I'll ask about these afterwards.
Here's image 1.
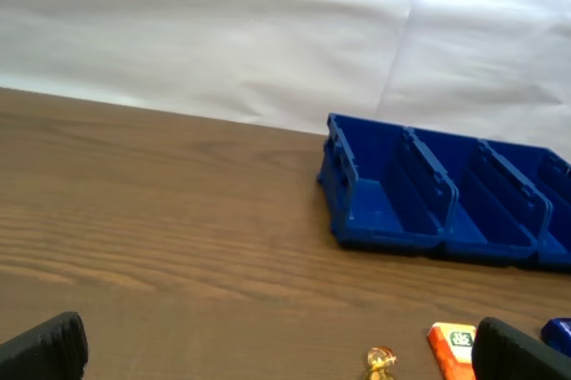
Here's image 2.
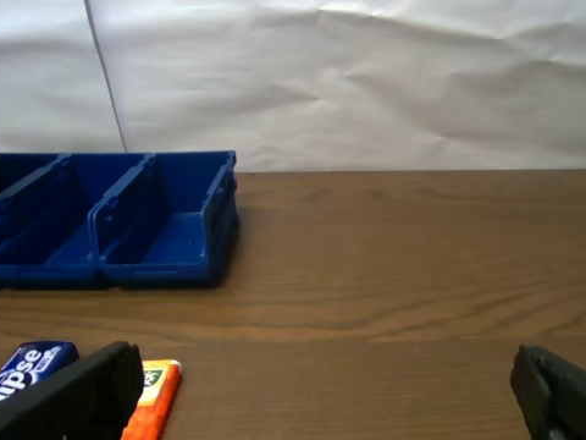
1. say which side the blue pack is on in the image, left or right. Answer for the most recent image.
left
